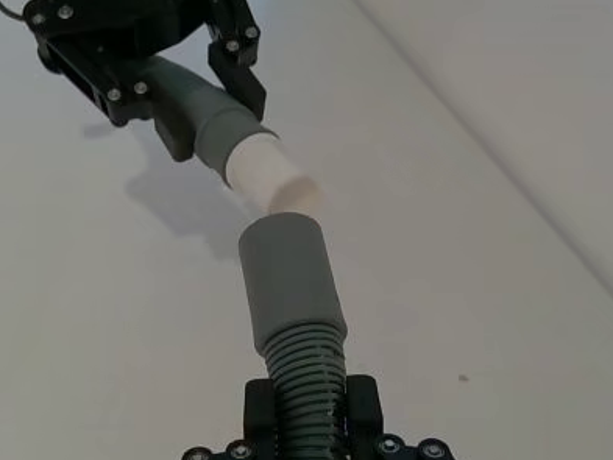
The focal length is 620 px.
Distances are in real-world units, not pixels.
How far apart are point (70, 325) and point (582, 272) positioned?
14.08 inches

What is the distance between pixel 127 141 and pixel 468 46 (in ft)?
1.063

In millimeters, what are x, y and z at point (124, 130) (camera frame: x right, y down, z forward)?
(-123, -67, 414)

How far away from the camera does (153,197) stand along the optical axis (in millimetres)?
378

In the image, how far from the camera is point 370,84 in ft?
1.852

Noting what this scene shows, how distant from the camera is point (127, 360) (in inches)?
11.48

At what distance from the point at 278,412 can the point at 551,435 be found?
240 millimetres

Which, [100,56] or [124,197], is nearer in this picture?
[100,56]

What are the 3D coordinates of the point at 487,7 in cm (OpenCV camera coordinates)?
(15.2, -18.8, 53.3)

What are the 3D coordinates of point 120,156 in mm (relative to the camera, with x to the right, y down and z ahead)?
(-120, -47, 395)

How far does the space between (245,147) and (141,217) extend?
0.166 m

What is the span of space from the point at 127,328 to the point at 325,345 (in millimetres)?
173

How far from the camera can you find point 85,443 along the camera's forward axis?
0.835ft

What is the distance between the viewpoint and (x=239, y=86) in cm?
24.9

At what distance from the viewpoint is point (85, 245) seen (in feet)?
1.096

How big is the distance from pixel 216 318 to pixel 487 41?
36.0 cm

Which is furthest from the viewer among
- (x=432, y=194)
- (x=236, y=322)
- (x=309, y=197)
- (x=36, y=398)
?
(x=432, y=194)

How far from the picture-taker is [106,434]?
0.261 meters

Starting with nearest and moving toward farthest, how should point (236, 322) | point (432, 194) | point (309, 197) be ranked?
point (309, 197) → point (236, 322) → point (432, 194)

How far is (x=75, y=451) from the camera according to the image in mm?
251

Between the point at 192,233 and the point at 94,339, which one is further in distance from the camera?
the point at 192,233

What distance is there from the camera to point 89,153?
1.274ft

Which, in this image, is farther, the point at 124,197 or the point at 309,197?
the point at 124,197
